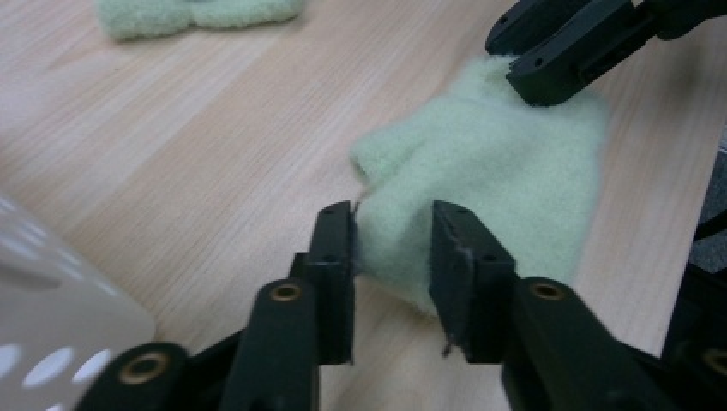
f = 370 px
For the point at (707, 69) and the point at (575, 148), whose distance to the camera is larger?

point at (707, 69)

For the point at (297, 64) and the point at (367, 387), whose distance to the camera is larger?

point at (297, 64)

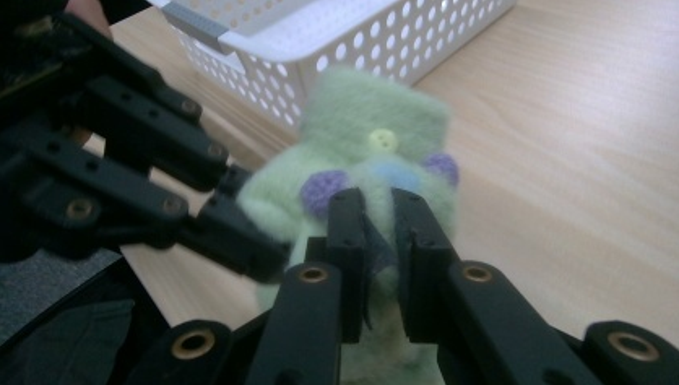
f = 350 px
For the point at (665, 254) and the point at (350, 363), whose distance to the camera is larger?

point at (665, 254)

For the point at (618, 328) and the point at (228, 250), whose distance to the camera is larger?

point at (228, 250)

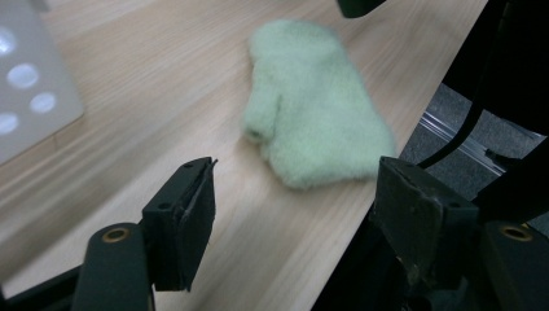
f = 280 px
For the point at (394, 152) and the point at (101, 196), whose distance to the camera is larger?

point at (394, 152)

For the point at (42, 235) and the point at (152, 115), whose distance to the camera is larger?

point at (152, 115)

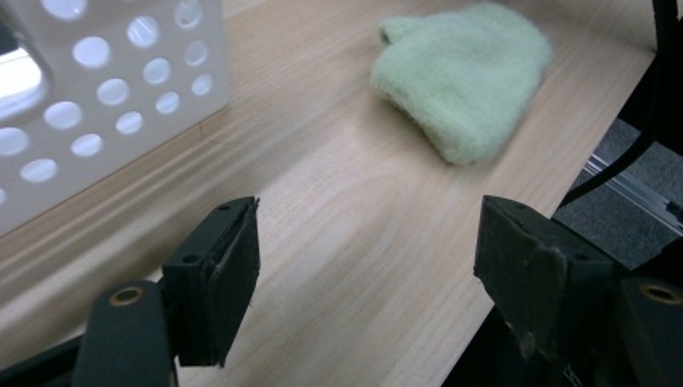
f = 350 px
For the point at (533, 29) and the point at (456, 62), whose distance to the camera is larger?

point at (533, 29)

For the point at (239, 107) and the point at (79, 158), whose distance to the camera is larger?

point at (239, 107)

